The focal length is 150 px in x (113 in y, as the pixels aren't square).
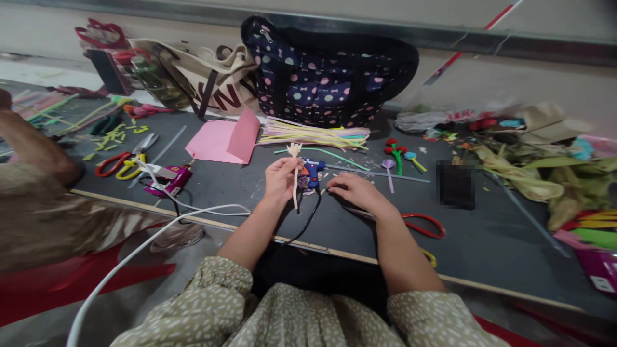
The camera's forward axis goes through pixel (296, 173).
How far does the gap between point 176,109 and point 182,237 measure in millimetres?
834

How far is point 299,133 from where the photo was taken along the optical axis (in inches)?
17.56

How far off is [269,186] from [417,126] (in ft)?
1.72

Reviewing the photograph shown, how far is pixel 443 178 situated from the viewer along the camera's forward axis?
41.0 cm

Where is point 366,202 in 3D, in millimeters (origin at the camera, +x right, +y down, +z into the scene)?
(134, 74, 292)

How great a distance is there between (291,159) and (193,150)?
0.35 meters

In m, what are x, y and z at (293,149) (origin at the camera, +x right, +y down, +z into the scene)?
(-0.005, -0.059, 0.281)

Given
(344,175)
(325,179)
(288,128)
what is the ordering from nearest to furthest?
(344,175) → (325,179) → (288,128)

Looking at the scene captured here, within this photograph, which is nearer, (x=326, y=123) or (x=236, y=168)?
(x=236, y=168)

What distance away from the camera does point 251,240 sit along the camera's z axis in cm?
29.5

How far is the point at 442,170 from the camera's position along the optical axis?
1.345ft

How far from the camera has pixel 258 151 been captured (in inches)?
18.18

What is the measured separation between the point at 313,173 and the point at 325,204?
0.11m

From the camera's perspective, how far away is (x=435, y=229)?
0.35 m

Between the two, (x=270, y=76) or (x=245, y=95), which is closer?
(x=270, y=76)

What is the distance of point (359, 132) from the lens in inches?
17.60

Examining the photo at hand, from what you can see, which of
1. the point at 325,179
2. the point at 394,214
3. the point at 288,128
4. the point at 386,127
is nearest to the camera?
the point at 394,214

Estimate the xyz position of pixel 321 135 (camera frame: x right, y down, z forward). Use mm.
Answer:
(74, -147, 446)

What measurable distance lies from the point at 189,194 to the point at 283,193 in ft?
0.86

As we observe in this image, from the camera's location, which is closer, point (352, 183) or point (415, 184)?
point (352, 183)

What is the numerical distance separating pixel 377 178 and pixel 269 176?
0.30m

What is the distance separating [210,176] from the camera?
421mm

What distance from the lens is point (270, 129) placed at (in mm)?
444
